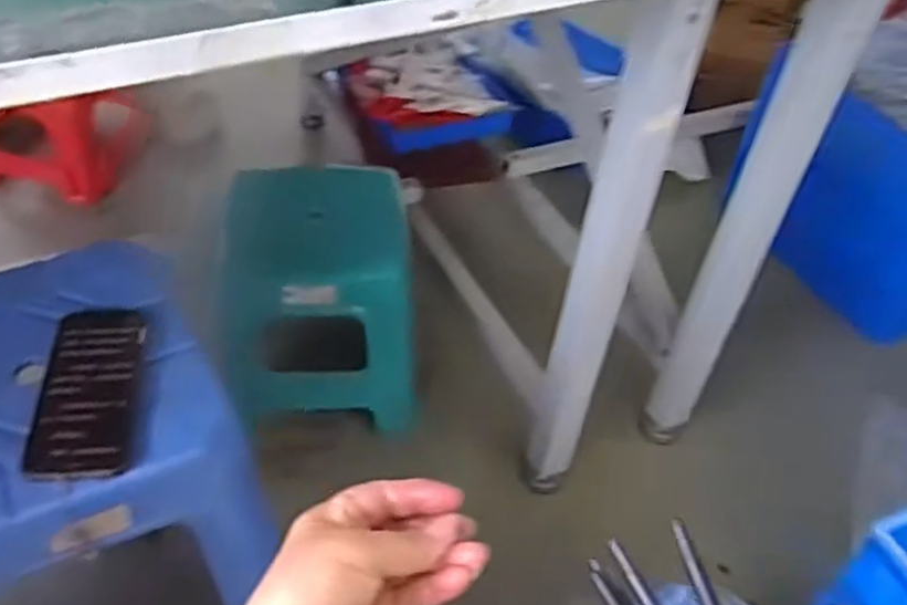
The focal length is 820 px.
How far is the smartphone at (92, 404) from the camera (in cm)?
64.4
